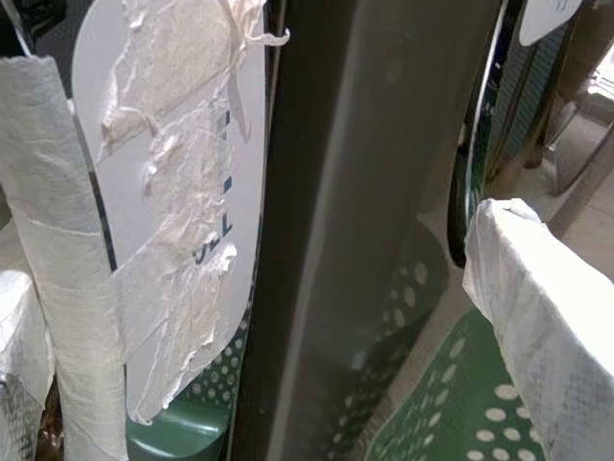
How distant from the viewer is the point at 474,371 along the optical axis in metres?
0.490

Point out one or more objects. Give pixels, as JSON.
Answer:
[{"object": "taped strip", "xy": [62, 270]}]

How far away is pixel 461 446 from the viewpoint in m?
0.518

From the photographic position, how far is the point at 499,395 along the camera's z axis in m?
0.482

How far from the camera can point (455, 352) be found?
49.6cm
